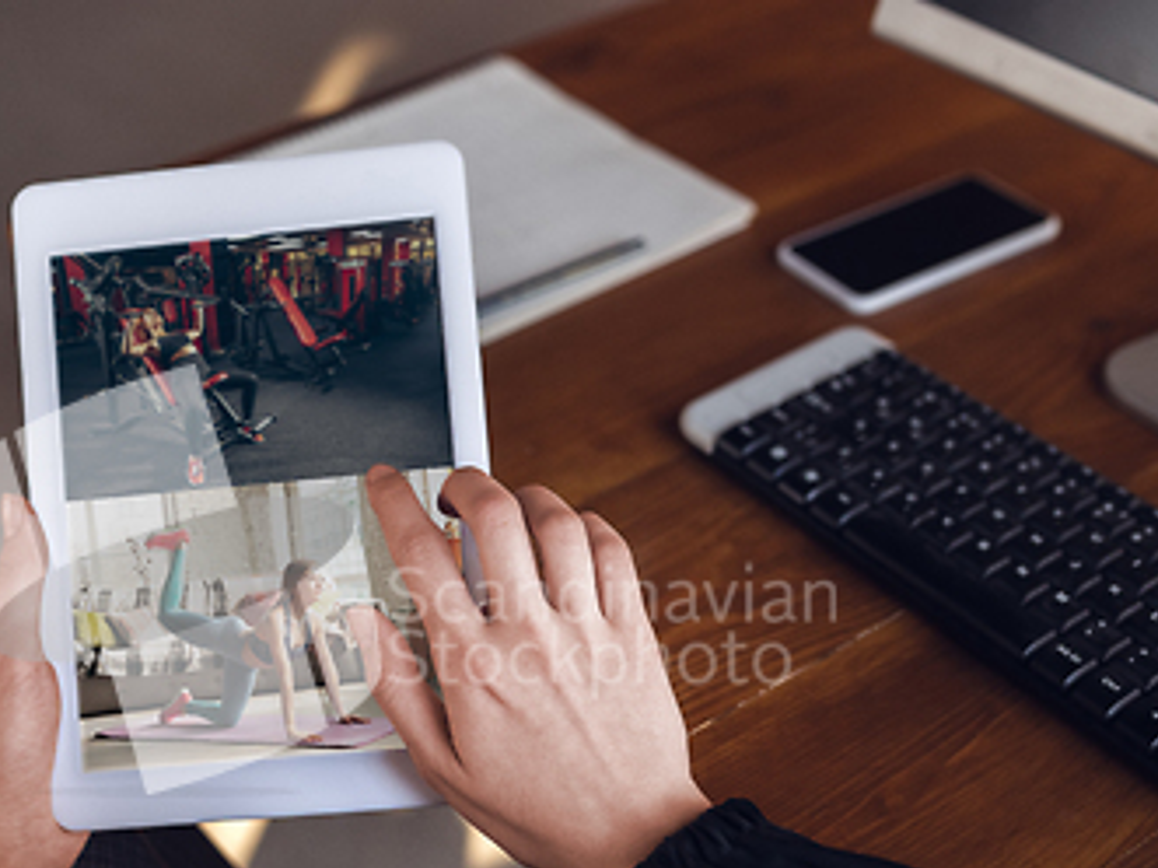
### how wide would u say the white tablet at (239, 467) is
I need it in inches.
5.8 in

### longest dimension the white tablet at (239, 467)
I need it in inches.
8.4 in

### what depth is the notebook at (544, 187) at
I need it in inches.
23.4 in

### Tell me the distance from the camera to the white smartphone at (914, 243). I need it in inches.
21.9 in

